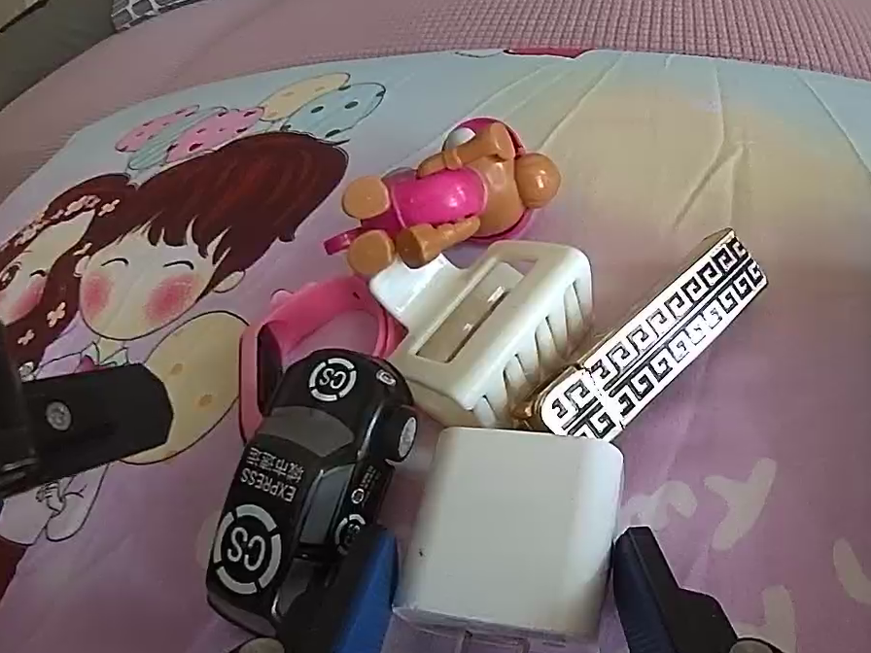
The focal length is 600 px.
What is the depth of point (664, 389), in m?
0.155
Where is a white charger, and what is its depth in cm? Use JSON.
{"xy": [517, 515], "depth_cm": 11.5}
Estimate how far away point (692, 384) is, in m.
0.154
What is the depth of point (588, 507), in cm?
11.5
